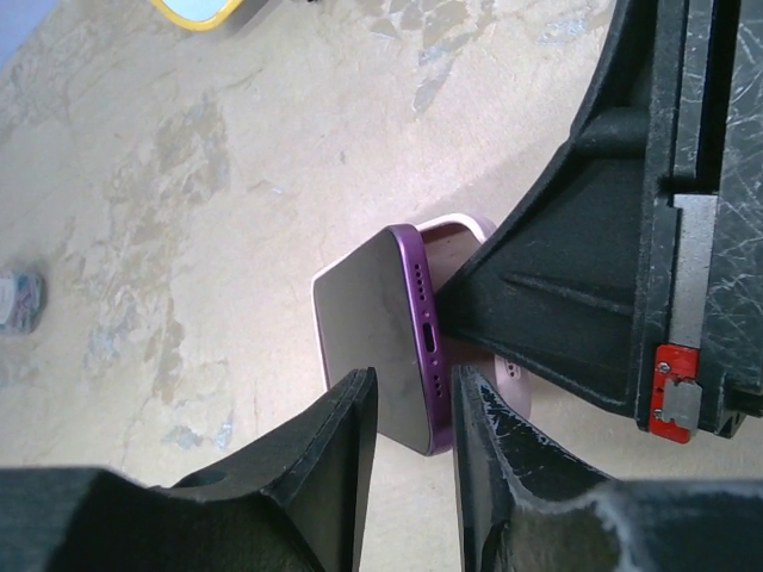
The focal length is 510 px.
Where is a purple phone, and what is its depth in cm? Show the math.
Location: (373, 292)
Edge pixels: (363, 244), (399, 441)
Size in the image = sqrt((399 - 363)^2 + (441 - 244)^2) = 200 px
Physical size: about 6.9 cm
Distance = focal length * physical size / size in the image = 510 * 6.9 / 200 = 17.6 cm
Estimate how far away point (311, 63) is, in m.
0.320
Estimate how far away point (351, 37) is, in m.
0.307
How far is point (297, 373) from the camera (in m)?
0.303
